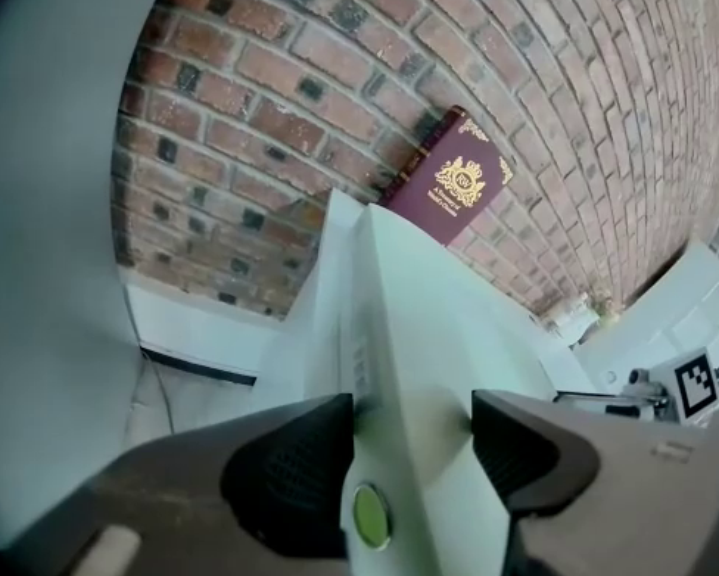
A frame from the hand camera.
nearer the camera, the spot at (416, 208) or the folder at (429, 342) ... The folder at (429, 342)
the spot at (587, 283) camera depth ... 24.3 inches
depth reading for the spot at (547, 276) ... 22.1 inches
distance camera to the spot at (441, 460) ... 2.7 inches
measured depth of the spot at (376, 112) ... 10.8 inches
proximity winner the spot at (510, 277) vs the spot at (248, 242) ... The spot at (248, 242)
d(the spot at (510, 277), the folder at (429, 342)) ... 23.8 inches
